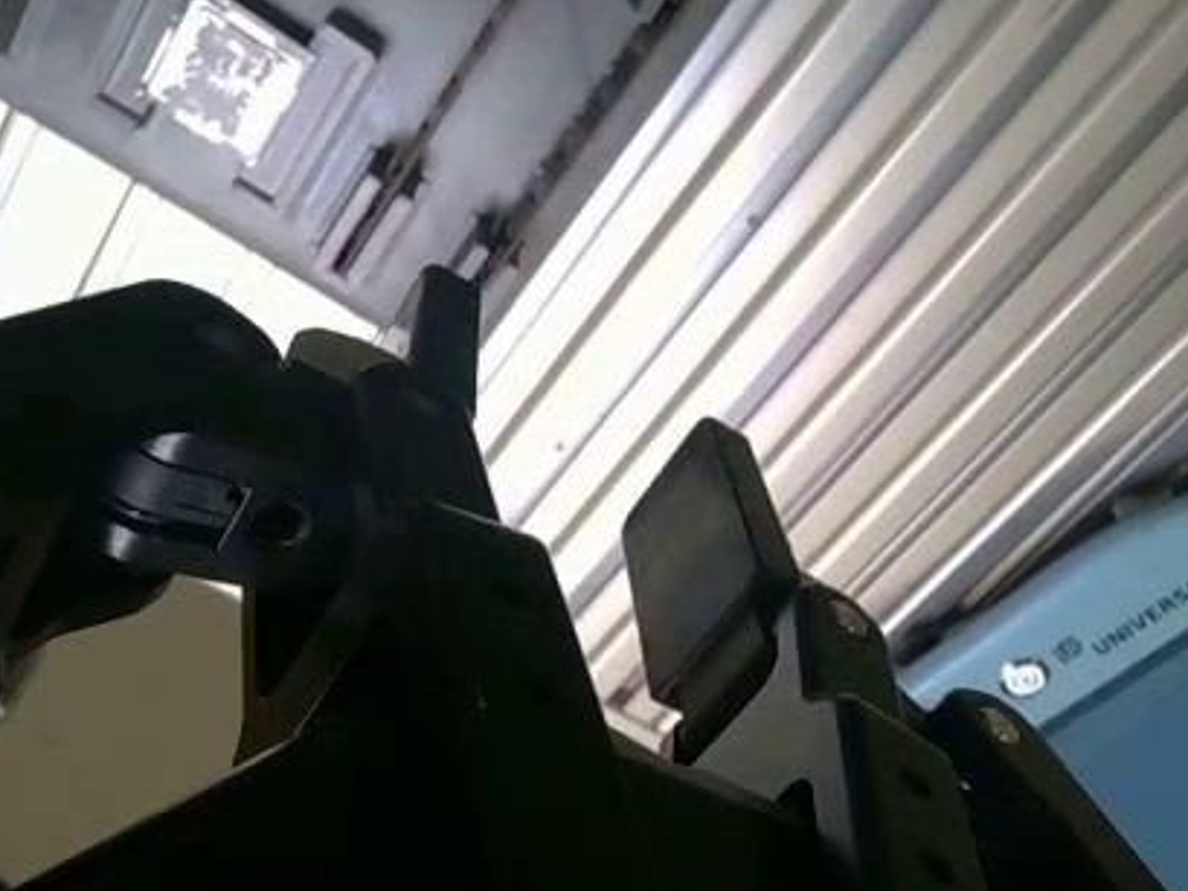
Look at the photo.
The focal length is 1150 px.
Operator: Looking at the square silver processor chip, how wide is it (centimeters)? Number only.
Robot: 3.8
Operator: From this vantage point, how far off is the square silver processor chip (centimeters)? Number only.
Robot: 31.1
